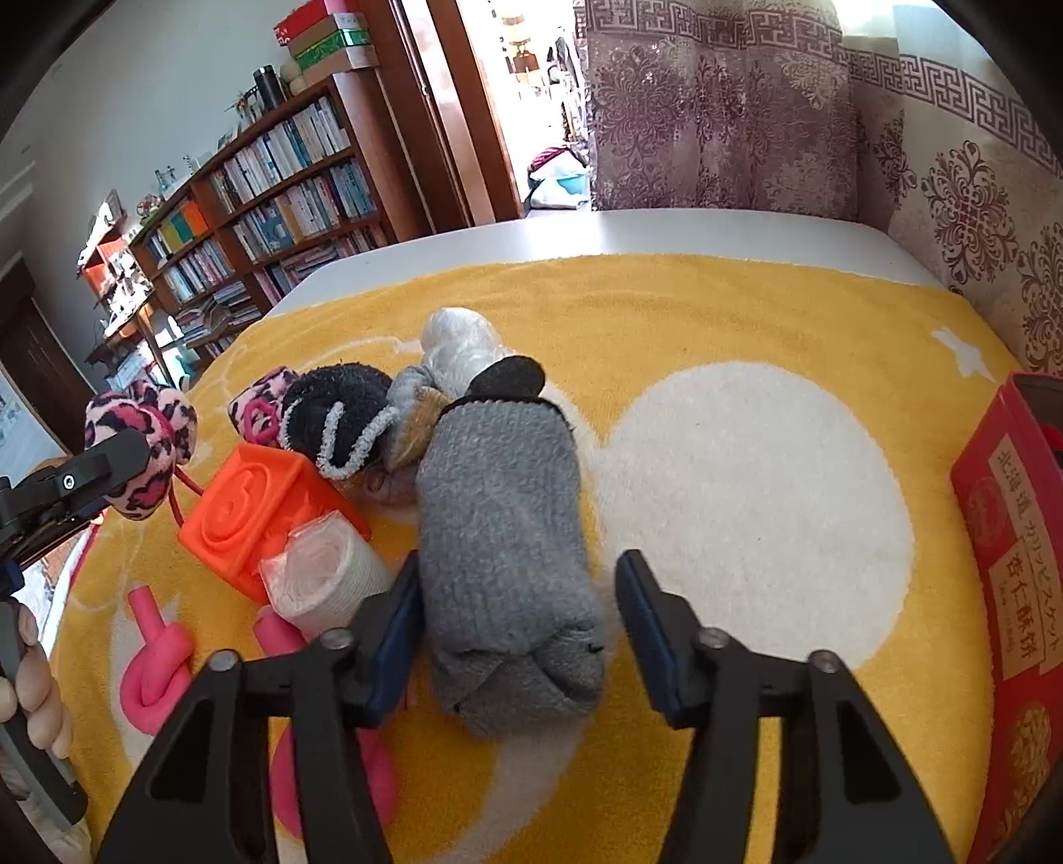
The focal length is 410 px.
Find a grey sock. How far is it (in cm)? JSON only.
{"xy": [511, 604], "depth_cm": 7.8}
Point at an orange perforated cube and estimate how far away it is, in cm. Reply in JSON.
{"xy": [264, 493], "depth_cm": 12.4}
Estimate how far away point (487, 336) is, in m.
0.19
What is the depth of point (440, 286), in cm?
31.7
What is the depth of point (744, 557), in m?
0.12
